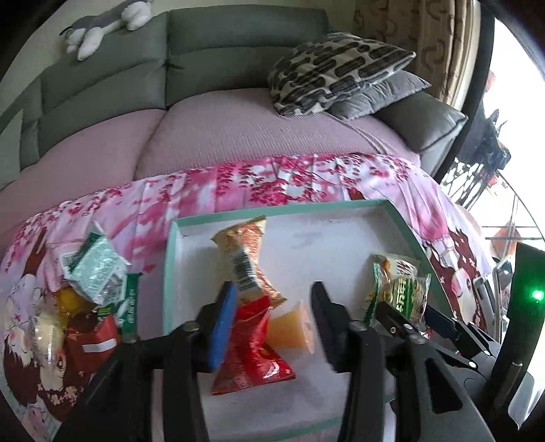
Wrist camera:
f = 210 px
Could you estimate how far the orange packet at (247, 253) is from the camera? 18.0 cm
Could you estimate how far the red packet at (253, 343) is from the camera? 13.1 cm
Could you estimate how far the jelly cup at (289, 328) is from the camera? 15.0 cm
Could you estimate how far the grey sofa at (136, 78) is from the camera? 55.3 cm
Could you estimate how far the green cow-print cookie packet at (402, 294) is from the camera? 16.5 cm
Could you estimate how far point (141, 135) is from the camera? 50.6 cm
